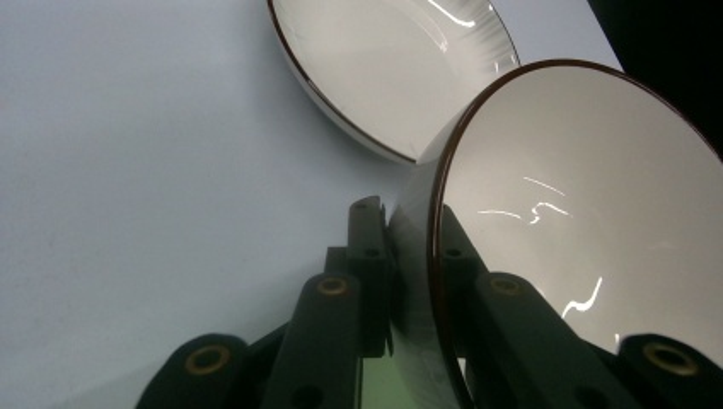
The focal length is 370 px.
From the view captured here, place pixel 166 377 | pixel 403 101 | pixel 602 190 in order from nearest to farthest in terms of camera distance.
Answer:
pixel 166 377 < pixel 602 190 < pixel 403 101

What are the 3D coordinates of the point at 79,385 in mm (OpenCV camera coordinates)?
(-97, 62, 126)

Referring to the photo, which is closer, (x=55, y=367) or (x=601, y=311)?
(x=55, y=367)

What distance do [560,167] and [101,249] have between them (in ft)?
0.61

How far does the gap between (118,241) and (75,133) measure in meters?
0.05

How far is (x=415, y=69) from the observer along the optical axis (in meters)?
0.25

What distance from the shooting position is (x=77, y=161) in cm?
14.5

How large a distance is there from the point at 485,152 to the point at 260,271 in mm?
108

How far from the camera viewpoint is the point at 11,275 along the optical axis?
0.414 ft

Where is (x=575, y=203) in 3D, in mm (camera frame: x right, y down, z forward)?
(94, 0, 162)

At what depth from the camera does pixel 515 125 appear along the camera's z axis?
13.3 centimetres

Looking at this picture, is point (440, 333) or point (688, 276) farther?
point (688, 276)

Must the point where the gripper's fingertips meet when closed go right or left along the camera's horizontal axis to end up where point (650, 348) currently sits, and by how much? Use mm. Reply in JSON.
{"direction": "right", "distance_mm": 36}

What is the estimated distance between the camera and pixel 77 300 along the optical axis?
13.2 centimetres

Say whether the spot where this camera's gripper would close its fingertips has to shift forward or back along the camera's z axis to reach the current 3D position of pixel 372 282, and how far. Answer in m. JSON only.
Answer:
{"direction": "back", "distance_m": 0.036}

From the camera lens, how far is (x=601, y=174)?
153mm

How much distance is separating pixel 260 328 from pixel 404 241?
0.331 ft

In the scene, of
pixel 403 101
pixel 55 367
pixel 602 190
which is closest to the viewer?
pixel 55 367

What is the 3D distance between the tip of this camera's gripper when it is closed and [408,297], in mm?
36

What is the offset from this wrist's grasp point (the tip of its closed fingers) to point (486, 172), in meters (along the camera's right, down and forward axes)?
(0.041, -0.020, 0.037)

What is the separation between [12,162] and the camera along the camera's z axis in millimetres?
135

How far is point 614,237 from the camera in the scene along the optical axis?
160mm

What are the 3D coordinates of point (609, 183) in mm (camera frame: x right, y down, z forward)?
(104, -9, 154)

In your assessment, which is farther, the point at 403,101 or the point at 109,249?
the point at 403,101

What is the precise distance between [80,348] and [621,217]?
0.22m

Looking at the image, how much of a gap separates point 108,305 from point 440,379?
0.13 m

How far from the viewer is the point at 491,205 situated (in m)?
0.16
